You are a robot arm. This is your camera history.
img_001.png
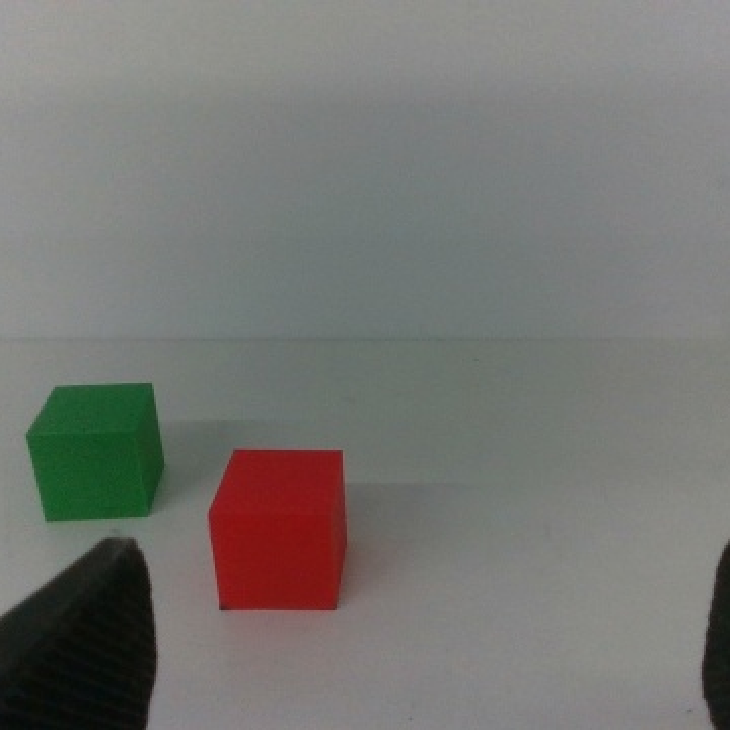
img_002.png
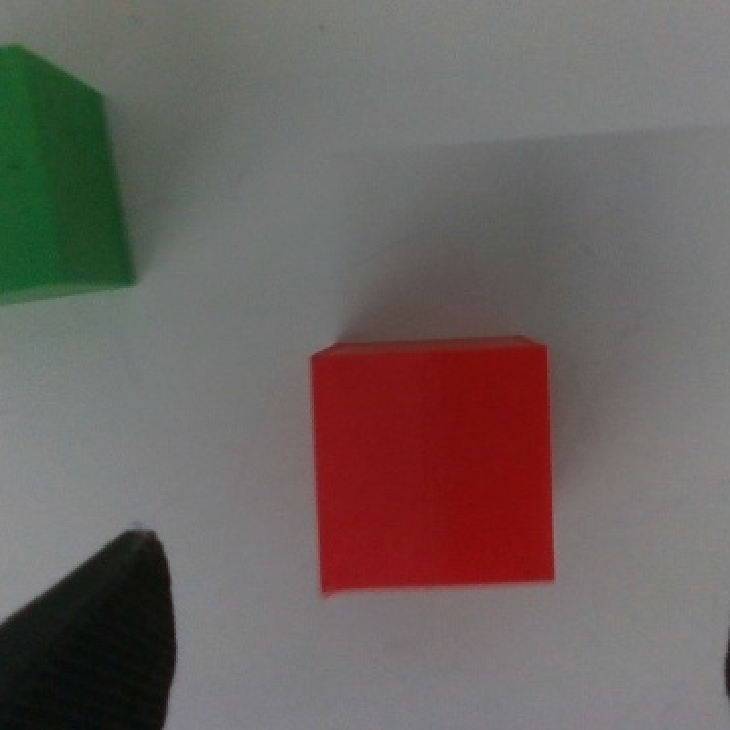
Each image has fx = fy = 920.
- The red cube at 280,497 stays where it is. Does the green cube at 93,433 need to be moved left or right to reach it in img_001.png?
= right
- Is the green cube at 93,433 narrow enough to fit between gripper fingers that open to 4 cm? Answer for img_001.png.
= No.
